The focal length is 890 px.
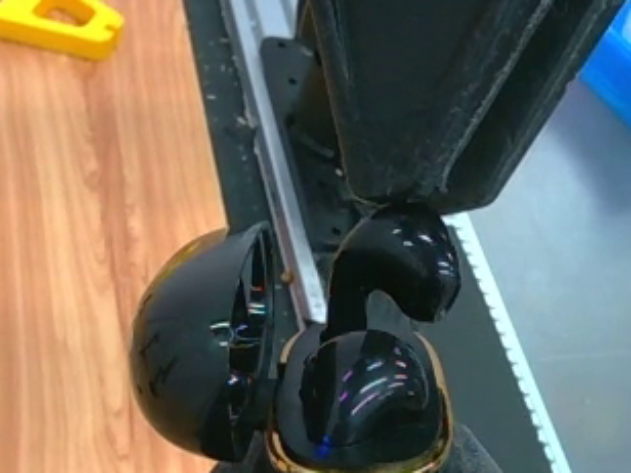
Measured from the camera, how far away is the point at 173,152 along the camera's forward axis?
568mm

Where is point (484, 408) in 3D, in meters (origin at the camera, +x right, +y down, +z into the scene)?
(0.096, 0.098, 0.492)

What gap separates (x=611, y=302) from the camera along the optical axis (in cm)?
58.3

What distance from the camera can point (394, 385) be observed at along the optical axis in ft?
0.330

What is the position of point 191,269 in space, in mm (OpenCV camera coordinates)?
(-14, 4, 106)

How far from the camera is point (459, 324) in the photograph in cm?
52.9

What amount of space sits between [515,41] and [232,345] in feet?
0.176

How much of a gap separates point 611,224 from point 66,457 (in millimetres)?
420

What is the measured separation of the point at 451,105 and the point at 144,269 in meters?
0.398

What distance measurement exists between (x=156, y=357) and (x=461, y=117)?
51mm

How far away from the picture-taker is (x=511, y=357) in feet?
1.718

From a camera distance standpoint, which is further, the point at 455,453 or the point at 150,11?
the point at 150,11

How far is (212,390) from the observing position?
96 millimetres

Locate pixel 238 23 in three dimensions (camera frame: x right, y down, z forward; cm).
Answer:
(-5.6, -15.6, 68.3)

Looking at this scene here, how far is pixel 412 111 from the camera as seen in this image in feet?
0.384

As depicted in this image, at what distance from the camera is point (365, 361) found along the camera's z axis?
0.336 feet

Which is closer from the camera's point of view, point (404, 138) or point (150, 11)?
point (404, 138)

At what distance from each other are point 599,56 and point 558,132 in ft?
0.270

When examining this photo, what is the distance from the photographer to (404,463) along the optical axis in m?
0.094

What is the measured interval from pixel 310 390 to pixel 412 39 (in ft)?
0.153
